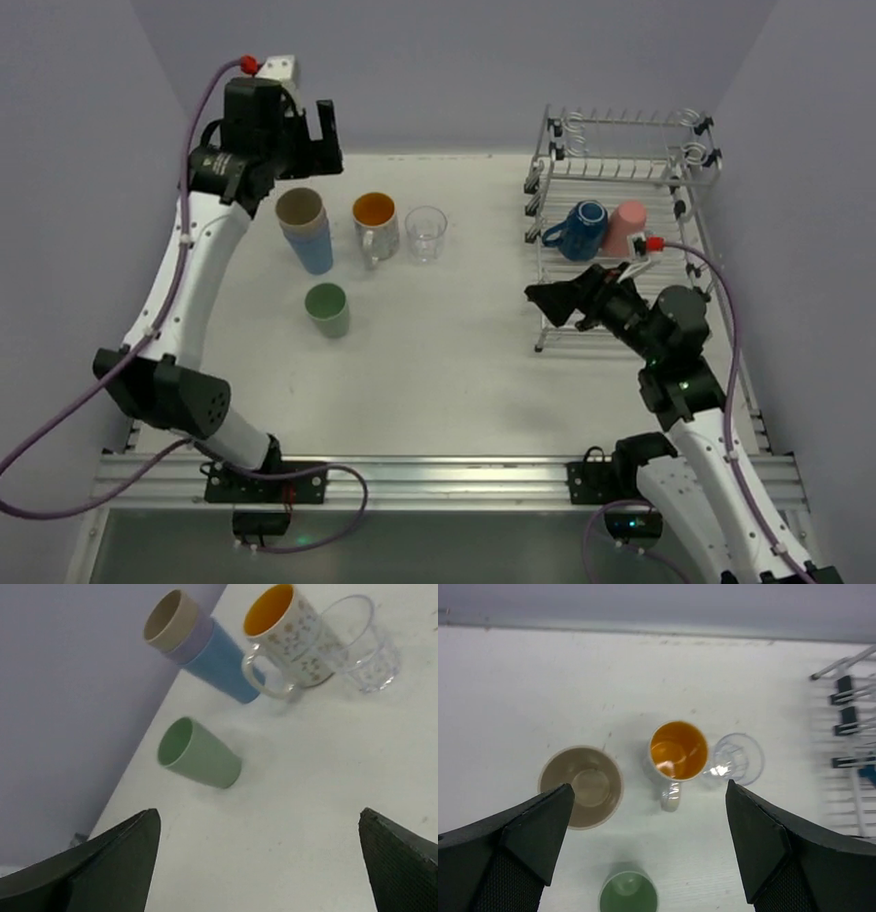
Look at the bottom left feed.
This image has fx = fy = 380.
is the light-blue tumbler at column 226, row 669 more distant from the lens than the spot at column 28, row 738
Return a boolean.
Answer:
False
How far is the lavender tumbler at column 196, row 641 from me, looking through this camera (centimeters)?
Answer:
Approximately 52.7 centimeters.
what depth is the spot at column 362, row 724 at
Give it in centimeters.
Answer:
Approximately 43.5 centimeters.
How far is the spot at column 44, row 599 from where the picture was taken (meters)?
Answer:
Approximately 0.751 meters.
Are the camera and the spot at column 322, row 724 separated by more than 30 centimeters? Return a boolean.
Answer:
True
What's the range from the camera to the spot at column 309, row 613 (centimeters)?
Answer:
Approximately 45.7 centimeters.
